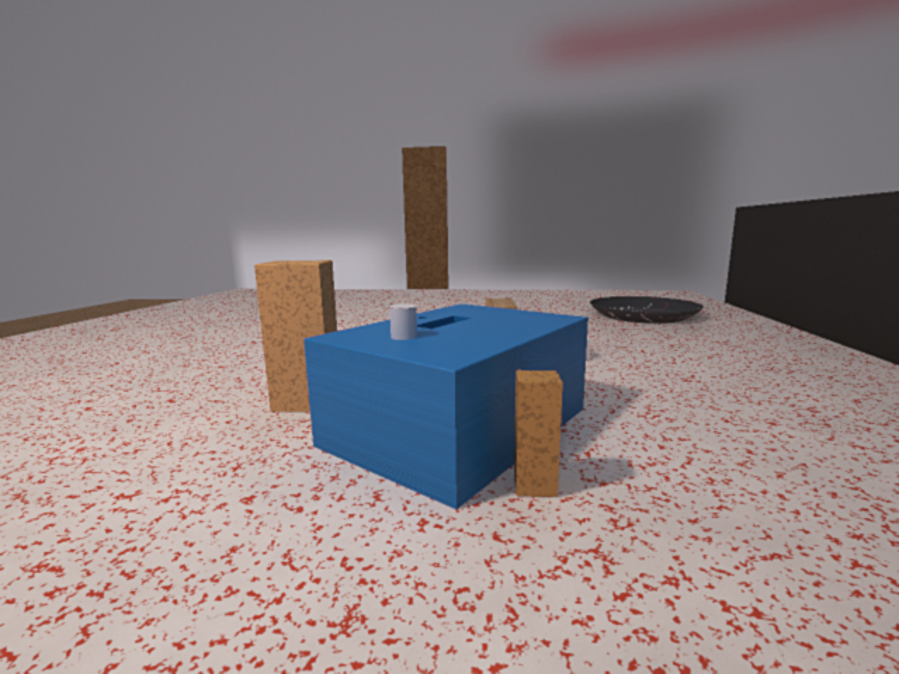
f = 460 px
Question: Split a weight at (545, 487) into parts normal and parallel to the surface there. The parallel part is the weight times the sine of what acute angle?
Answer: 90 degrees

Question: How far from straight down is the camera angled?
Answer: 77 degrees

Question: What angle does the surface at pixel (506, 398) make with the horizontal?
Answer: 90 degrees

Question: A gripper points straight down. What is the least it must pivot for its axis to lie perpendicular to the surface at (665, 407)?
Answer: 0 degrees

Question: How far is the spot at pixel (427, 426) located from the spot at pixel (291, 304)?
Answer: 173 mm

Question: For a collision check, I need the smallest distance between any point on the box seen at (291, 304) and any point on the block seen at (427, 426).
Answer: 41 mm

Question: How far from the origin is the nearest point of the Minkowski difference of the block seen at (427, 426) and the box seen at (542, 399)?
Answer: 9 mm

